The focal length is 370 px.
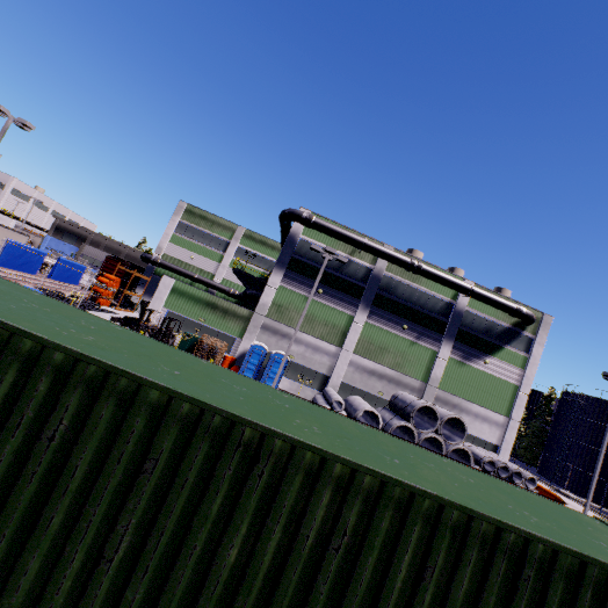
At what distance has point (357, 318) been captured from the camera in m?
31.7

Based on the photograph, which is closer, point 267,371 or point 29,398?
point 29,398

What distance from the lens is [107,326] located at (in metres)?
4.53

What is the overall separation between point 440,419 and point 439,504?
2485 centimetres

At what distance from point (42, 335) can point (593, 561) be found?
181 inches

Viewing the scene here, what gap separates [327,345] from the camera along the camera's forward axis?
31.6 metres

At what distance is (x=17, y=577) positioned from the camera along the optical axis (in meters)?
2.71

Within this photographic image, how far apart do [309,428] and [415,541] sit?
120 centimetres

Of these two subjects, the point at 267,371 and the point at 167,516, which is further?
the point at 267,371

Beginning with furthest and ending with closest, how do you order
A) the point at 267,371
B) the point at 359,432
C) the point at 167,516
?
the point at 267,371
the point at 359,432
the point at 167,516

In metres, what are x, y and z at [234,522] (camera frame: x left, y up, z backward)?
(0.49, -1.60, -2.79)

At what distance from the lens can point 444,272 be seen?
32.6 m

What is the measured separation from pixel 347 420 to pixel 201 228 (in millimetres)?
46865

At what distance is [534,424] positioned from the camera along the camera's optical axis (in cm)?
5770

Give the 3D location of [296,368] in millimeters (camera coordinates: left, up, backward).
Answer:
(536, -5408, -31461)

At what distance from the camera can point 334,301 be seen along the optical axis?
3198 centimetres

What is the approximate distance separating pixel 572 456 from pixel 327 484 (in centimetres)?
5786

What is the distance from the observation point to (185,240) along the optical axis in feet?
157

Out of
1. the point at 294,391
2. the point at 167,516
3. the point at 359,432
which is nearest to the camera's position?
the point at 167,516

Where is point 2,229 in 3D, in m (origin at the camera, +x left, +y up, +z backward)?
(31.55, 7.92, -41.13)

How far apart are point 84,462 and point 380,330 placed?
99.3 feet

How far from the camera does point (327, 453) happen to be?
2.85m

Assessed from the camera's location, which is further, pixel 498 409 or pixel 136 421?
pixel 498 409
